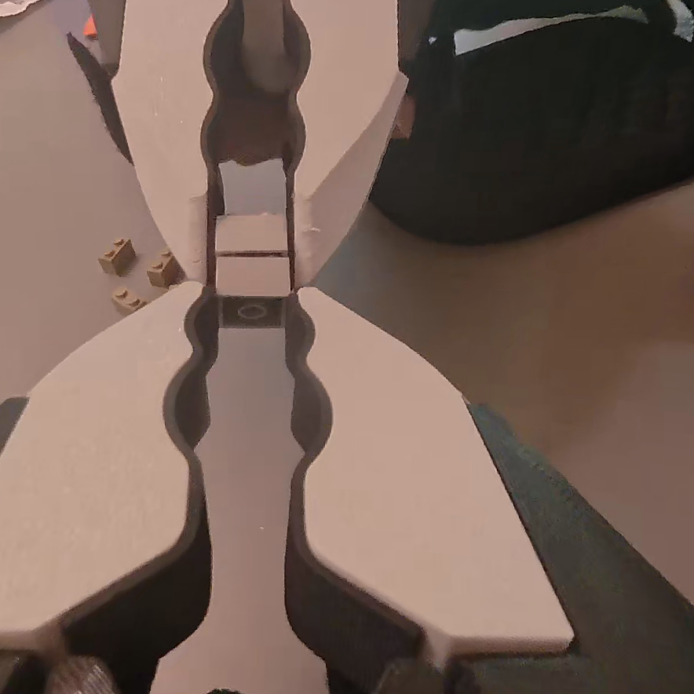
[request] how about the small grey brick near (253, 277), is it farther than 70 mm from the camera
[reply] Yep.
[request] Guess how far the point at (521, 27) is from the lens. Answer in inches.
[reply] 15.6 in.
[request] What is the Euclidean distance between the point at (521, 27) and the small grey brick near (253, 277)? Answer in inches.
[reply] 13.3 in.
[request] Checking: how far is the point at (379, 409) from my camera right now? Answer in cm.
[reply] 9.4 cm.
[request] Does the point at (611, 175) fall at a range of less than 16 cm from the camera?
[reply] Nope.
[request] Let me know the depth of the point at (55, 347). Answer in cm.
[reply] 25.2 cm.
